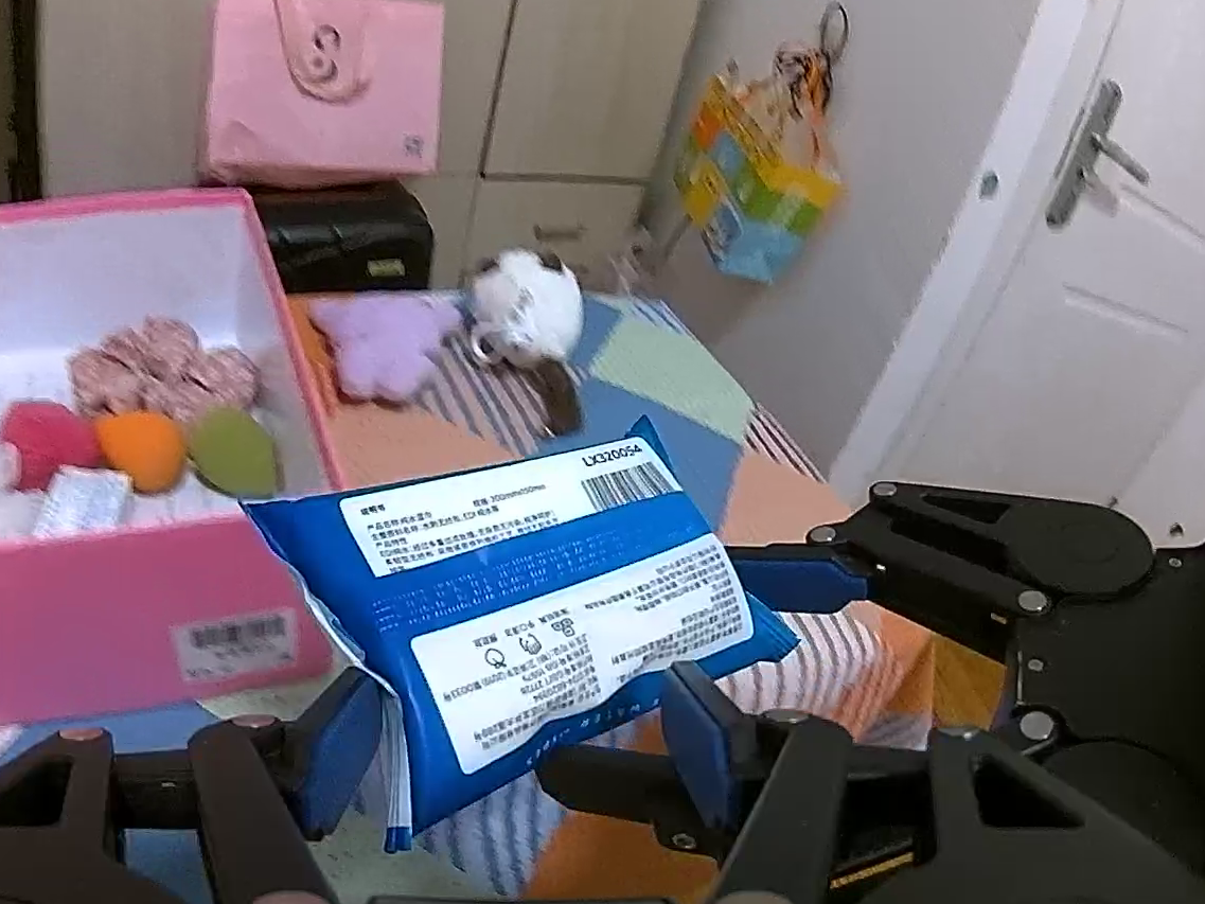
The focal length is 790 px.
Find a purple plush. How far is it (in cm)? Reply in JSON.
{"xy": [382, 343], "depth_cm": 48.7}
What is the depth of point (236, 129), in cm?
89.4
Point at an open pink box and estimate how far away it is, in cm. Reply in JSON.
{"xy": [84, 608], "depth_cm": 24.8}
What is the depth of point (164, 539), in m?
0.243
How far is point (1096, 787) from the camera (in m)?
0.114
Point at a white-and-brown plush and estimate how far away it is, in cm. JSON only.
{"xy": [530, 306], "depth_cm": 51.6}
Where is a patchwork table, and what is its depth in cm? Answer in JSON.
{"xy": [678, 375], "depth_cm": 59.9}
